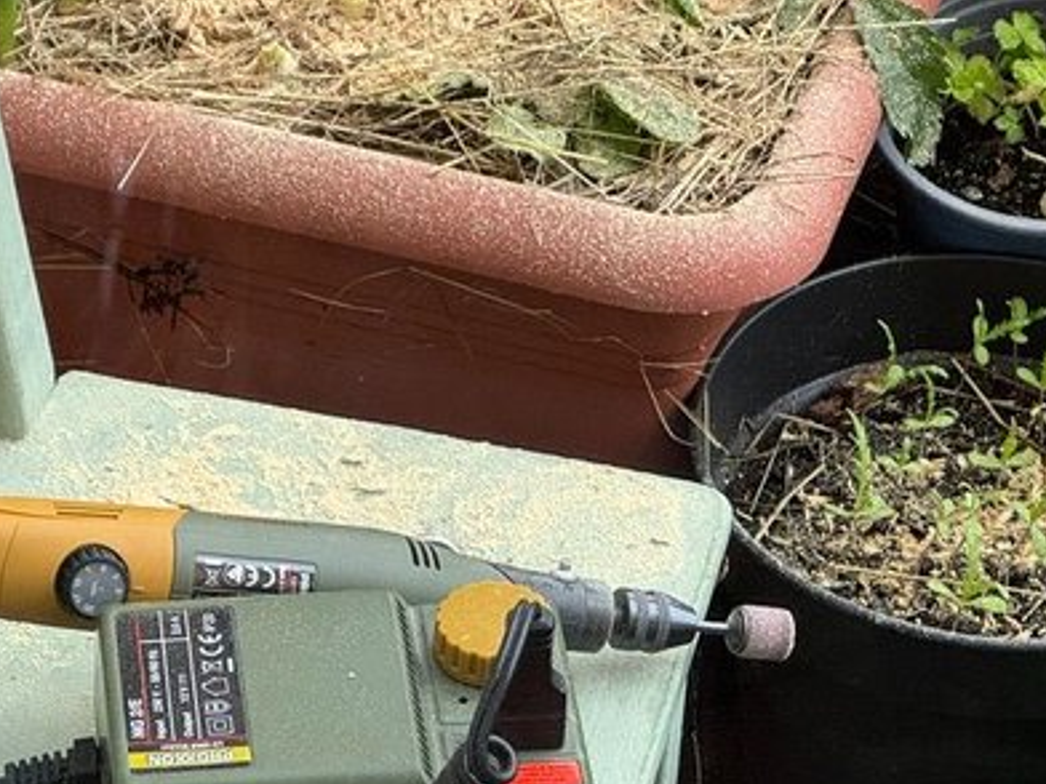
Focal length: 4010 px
Report the depth value at the pink planter box located at 406,268. Roughly is fine. Reply in plain English. -> Roughly 137 cm.
Can you tell how far the chair seat located at 52,686 is from the camera? Roughly is fine. Reply in plain English. -> Depth: 113 cm.
What's the distance from my viewpoint to the black plastic plant pot located at 959,681? Roughly is fine. Reply in plain English. -> It's 134 cm away.
Could you estimate how far point 161,700 is from the camera? Roughly is fine. Reply in plain English. -> It's roughly 103 cm from the lens.
Please report the distance between the lens and point 510,70. Roughly is fine. Reply in plain English. -> That's 143 cm.
What's the z-distance of point 567,305 from the camera? Roughly is fine. Reply in plain English. -> 136 cm.
